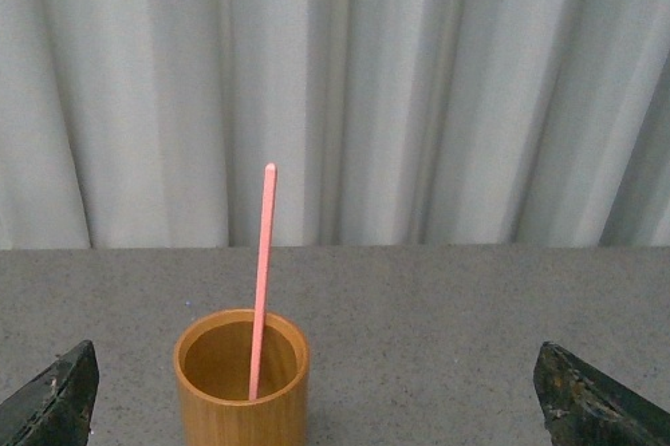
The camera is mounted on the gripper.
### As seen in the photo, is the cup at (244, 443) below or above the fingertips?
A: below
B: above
A

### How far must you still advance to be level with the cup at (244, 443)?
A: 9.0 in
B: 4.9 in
B

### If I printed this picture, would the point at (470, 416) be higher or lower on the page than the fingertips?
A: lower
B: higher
A

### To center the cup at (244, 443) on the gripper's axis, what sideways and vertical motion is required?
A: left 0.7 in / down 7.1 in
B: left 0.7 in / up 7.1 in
A

